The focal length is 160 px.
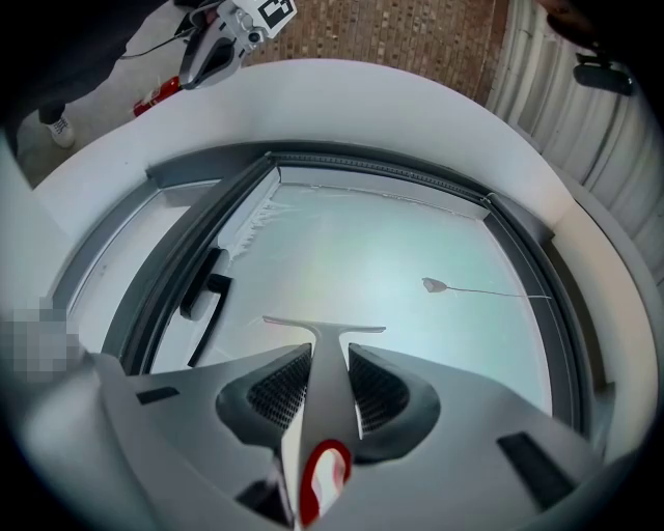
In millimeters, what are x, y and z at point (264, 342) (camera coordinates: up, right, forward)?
(-96, -85, 177)

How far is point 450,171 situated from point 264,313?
641 mm

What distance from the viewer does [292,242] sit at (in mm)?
292

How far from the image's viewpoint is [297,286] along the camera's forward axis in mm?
233

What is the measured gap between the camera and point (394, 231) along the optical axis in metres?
0.341

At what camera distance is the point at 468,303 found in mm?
235

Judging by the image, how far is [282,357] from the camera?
86mm

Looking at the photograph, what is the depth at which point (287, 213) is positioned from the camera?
35.1 centimetres

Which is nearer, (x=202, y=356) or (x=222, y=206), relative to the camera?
(x=202, y=356)

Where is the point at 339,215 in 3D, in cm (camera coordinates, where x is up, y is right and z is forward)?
(12.4, 2.1, 36.1)

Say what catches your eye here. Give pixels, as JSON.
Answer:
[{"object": "glass", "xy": [415, 240]}, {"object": "squeegee", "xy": [322, 337]}]

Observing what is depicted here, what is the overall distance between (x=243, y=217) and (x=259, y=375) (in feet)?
1.058

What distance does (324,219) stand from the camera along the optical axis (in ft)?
1.139

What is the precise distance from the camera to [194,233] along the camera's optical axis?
0.201m

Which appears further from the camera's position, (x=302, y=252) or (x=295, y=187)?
(x=295, y=187)

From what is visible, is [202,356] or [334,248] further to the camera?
[334,248]

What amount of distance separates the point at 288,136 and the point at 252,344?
57.1 centimetres

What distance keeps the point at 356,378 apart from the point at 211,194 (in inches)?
15.94
